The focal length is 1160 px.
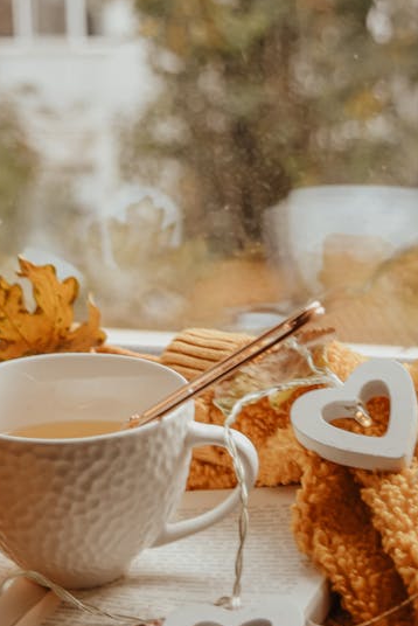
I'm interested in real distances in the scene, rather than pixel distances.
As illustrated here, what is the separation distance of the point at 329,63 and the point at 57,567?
484 mm

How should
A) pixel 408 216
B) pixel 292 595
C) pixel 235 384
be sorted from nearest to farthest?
pixel 292 595 → pixel 235 384 → pixel 408 216

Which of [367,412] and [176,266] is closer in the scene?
[367,412]

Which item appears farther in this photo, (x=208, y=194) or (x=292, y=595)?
(x=208, y=194)

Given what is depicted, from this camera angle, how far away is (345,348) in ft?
2.70

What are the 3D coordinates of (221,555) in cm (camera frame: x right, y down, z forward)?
(1, 15, 72)

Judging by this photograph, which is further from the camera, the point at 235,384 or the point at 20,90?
the point at 20,90

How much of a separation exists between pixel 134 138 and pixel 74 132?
63mm

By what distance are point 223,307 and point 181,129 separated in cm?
16

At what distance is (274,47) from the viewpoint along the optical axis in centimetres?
95

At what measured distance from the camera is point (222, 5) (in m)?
0.97

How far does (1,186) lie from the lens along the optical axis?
107 cm

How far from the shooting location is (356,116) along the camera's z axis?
3.06 ft

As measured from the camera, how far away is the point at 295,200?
37.9 inches

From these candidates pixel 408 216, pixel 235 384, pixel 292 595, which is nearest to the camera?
pixel 292 595

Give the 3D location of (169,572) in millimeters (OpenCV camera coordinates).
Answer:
(-23, 152, 696)

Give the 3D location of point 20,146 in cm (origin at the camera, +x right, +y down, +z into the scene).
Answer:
(-17, -15, 106)

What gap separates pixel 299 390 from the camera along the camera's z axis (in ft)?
2.57

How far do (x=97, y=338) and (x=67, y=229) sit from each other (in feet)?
0.87

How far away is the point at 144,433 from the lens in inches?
23.8

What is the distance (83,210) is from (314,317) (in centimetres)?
43

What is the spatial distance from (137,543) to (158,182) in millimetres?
446

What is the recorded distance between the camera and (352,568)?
66 centimetres
